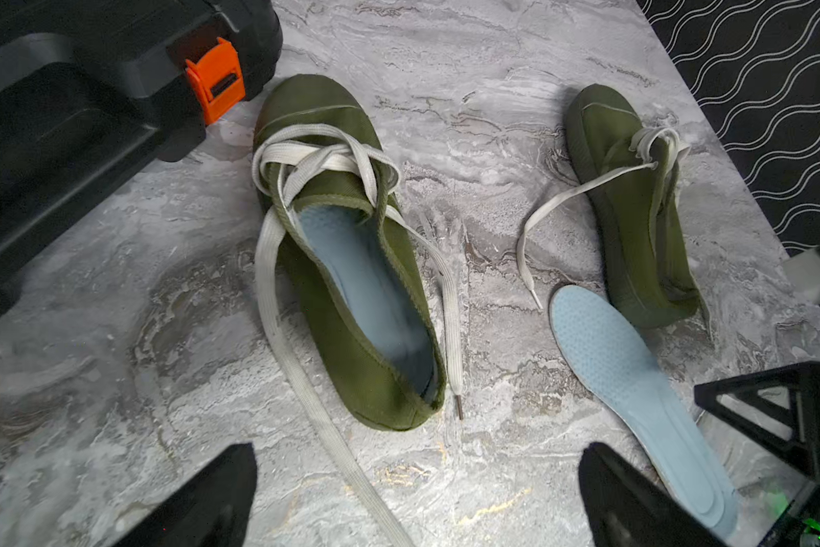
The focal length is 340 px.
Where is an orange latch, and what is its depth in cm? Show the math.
Pixel: (216, 79)
Edges: (193, 89), (241, 71)
Span in pixels = √((241 - 193)² + (89 - 71)²) = 51 px
Physical span ≈ 3.7 cm
Depth = focal length · physical span / span in pixels = 340 · 3.7 / 51 = 24.7 cm
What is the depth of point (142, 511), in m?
0.20
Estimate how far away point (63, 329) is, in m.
0.21
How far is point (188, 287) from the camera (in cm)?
23.7
